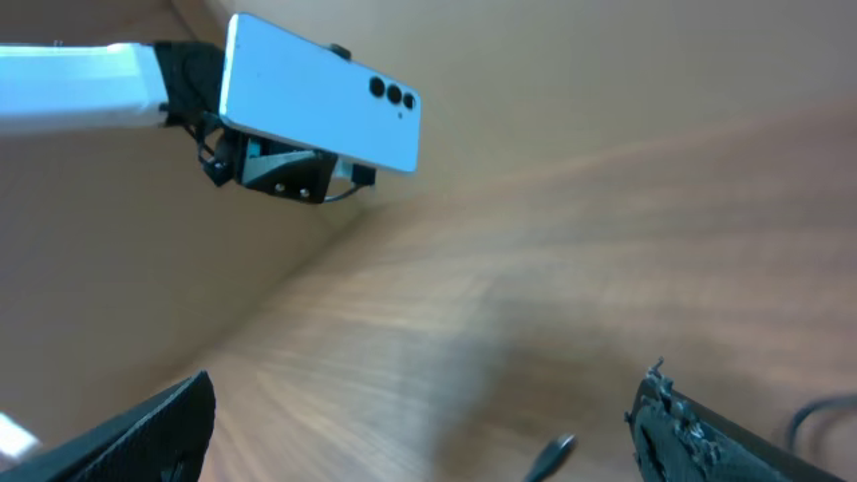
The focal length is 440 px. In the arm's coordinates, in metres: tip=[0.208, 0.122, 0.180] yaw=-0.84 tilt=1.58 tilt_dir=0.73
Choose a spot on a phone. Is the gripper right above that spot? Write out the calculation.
Phone: pixel (308, 99)
Spot straight below the gripper: below the picture
Offset right in the picture ≈ -0.046 m
Offset up in the picture ≈ 0.218 m
Picture right, in the arm's axes = (cos(yaw), sin(yaw)) = (cos(-0.84), sin(-0.84)) = (0.667, -0.745)
Picture up, in the arm's axes = (-sin(yaw), cos(yaw)) = (0.745, 0.667)
Move = offset right * picture right + offset up * picture up = -0.046 * (0.667, -0.745) + 0.218 * (0.745, 0.667) = (0.132, 0.180) m
New position = tip + move = (0.208, 0.122) + (0.132, 0.180) = (0.340, 0.302) m
Length of the move = sqrt(0.132^2 + 0.180^2) = 0.223 m
Lined up (within 0.02 m)? 0.223 >= 0.02, so no
